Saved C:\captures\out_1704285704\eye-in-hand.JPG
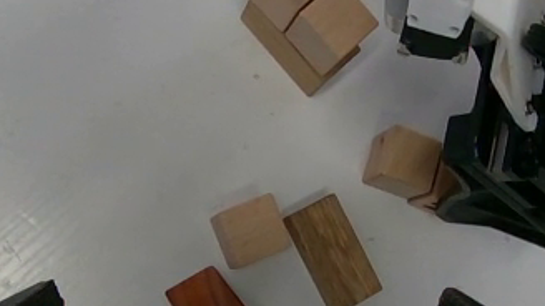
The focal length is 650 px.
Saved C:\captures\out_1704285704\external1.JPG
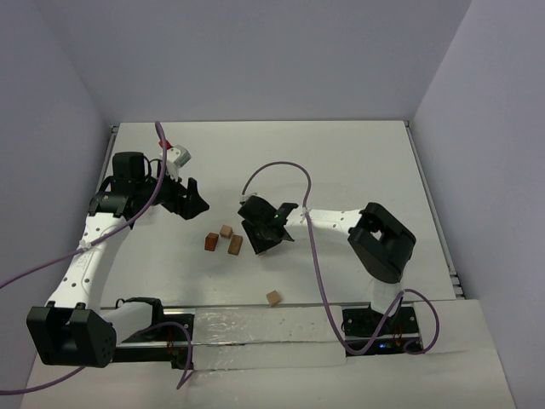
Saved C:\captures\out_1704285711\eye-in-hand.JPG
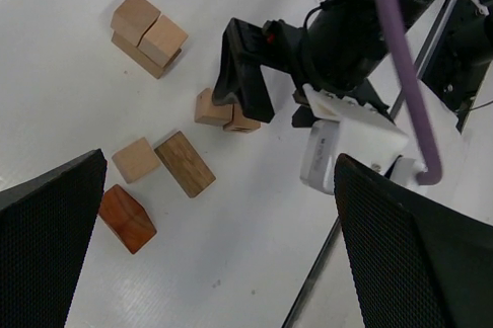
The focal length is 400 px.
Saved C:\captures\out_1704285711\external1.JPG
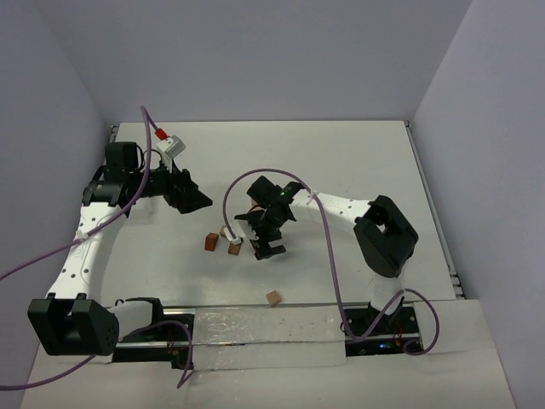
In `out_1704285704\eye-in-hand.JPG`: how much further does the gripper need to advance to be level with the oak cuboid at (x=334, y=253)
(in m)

around 0.129 m

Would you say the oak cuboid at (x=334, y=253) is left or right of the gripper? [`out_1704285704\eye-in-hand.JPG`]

right

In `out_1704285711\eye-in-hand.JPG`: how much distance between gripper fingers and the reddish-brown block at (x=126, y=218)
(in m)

around 0.217 m

